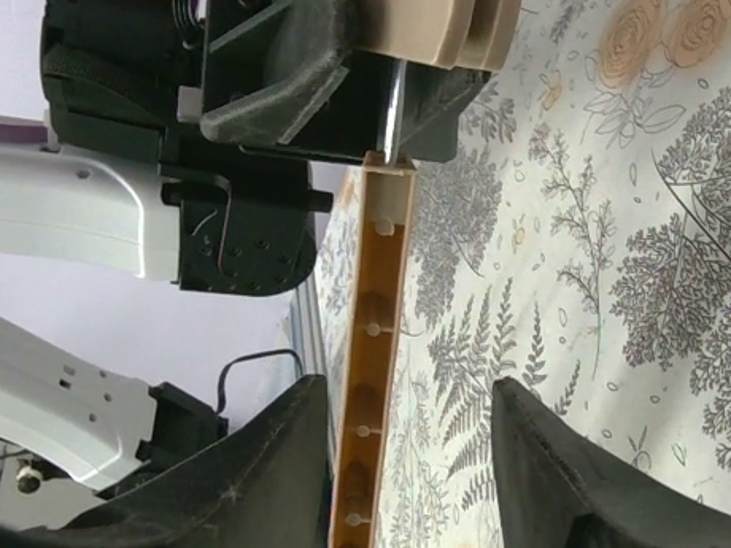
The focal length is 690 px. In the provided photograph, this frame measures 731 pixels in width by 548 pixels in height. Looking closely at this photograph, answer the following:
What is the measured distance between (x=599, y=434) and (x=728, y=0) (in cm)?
14.6

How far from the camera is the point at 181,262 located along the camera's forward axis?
1.096ft

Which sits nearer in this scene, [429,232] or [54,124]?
[54,124]

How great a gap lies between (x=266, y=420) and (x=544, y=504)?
0.049 m

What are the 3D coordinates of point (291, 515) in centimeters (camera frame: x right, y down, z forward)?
(-1.1, 3.6, 10.2)

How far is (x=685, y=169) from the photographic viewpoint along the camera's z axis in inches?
8.46

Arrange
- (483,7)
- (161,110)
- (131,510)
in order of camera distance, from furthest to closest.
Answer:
(161,110), (483,7), (131,510)

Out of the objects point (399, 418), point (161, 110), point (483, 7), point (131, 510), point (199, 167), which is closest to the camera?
point (131, 510)

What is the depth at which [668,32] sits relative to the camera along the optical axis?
240 mm

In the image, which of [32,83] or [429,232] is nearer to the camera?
[429,232]

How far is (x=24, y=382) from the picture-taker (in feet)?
1.348

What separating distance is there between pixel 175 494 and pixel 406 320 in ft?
1.150

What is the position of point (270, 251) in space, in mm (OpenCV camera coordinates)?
(-43, -10, 327)

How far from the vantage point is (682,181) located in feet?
0.704

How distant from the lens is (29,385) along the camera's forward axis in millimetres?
412

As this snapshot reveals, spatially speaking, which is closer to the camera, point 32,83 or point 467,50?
point 467,50

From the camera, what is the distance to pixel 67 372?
1.438ft

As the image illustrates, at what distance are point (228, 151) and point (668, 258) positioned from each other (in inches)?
7.67

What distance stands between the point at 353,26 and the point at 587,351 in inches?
6.19

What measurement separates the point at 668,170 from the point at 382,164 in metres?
0.119

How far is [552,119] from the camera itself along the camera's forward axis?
0.307 m

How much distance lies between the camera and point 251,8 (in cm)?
20.1

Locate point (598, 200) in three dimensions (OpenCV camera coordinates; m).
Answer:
(0.089, -0.028, 0.258)
